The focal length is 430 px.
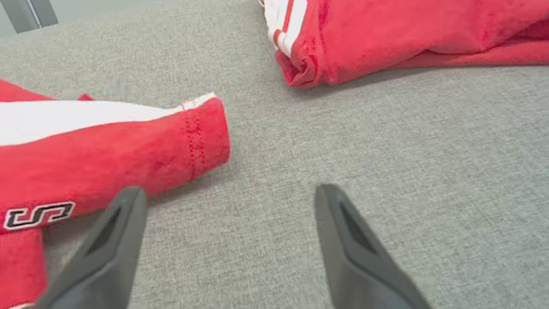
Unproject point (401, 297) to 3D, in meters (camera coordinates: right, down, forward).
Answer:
(0.022, 0.025, 0.078)

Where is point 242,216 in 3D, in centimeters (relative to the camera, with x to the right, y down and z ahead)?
(-1.5, 2.8, 19.0)

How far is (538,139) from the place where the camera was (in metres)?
0.228

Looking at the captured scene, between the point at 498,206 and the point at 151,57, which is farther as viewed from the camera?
the point at 151,57

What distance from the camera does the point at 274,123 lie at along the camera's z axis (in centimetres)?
23.5

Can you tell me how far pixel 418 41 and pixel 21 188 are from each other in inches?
8.78

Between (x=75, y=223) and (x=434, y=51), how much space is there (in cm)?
22.1

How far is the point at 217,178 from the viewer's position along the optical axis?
0.677ft

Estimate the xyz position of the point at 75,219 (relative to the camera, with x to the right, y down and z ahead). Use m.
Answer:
(-0.095, 0.032, 0.190)

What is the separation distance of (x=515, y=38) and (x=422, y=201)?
0.490ft

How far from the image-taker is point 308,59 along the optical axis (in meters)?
0.232

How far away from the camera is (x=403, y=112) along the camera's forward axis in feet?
0.792

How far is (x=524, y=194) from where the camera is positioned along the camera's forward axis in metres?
0.202

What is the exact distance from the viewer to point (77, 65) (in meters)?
0.293

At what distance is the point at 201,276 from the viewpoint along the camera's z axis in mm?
170

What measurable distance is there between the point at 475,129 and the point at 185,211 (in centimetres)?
15.3

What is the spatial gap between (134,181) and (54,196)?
0.114ft

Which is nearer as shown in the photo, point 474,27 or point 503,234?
point 503,234

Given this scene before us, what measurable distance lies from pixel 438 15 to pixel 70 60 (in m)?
0.251

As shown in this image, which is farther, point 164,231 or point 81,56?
point 81,56

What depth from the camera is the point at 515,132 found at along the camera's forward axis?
0.231 meters
